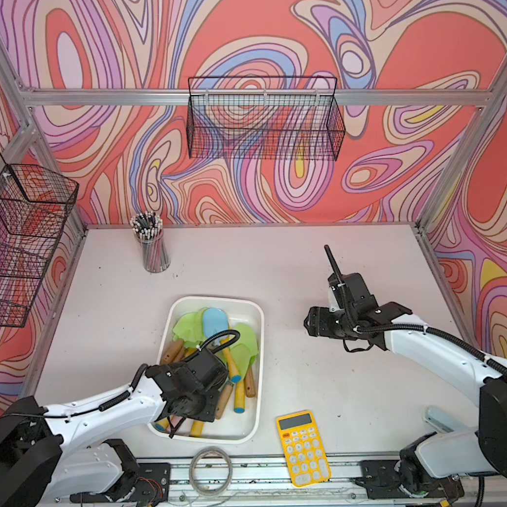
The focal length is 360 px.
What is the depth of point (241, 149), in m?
1.06
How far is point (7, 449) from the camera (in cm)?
45.2
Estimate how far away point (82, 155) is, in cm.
105.2
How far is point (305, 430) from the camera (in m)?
0.80
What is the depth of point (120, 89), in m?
0.91
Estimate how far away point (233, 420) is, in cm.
82.5
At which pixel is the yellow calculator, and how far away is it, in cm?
(307, 462), 76.6 cm
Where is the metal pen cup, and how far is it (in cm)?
(147, 226), 97.3 cm
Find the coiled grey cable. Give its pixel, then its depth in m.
(194, 457), 0.767 m
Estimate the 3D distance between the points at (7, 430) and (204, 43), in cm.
84.1
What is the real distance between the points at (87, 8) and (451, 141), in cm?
99.7
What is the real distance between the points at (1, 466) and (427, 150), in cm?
119.2
